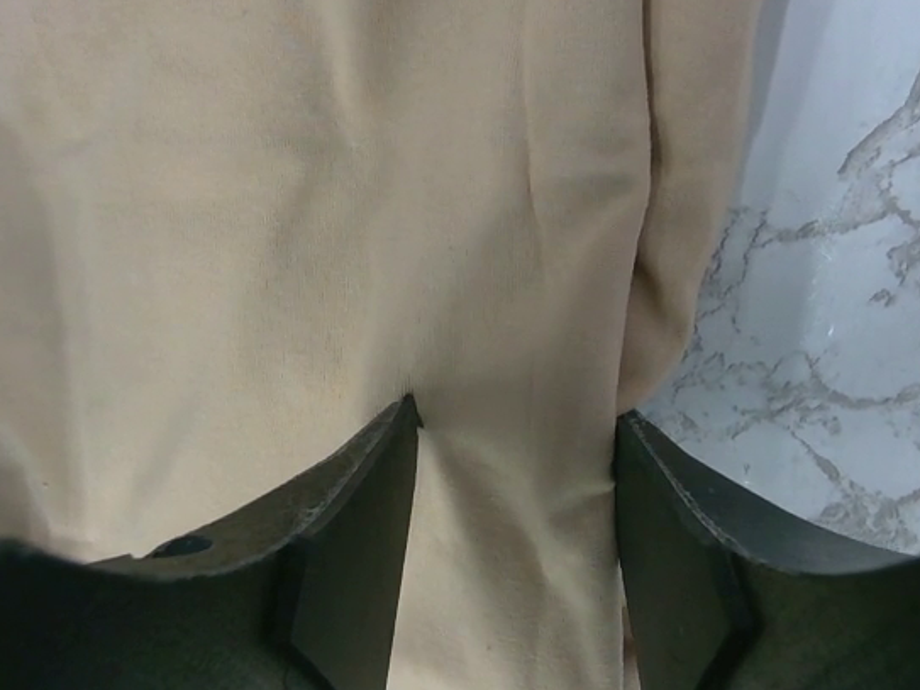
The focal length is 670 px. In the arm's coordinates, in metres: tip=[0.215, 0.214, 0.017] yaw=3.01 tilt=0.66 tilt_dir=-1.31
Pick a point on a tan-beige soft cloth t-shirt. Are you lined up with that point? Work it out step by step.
Tan-beige soft cloth t-shirt: pixel (315, 166)
Going straight down, the gripper lands at: (510, 417)
Offset right in the picture ≈ -0.045 m
Offset up in the picture ≈ 0.055 m
Picture right, in the arm's axes = (cos(yaw), sin(yaw)) = (cos(3.01), sin(3.01)) = (-0.991, 0.131)
Picture up, in the arm's axes = (-sin(yaw), cos(yaw)) = (-0.131, -0.991)
Move = offset right · picture right + offset up · picture up = -0.045 · (-0.991, 0.131) + 0.055 · (-0.131, -0.991) = (0.037, -0.060) m
Target = tip + move = (0.215, 0.214) + (0.037, -0.060) = (0.252, 0.154) m
Distance to move = √(0.037² + (-0.060)²) = 0.070 m
Lined up (within 0.02 m)? 0.070 ≥ 0.02, so no
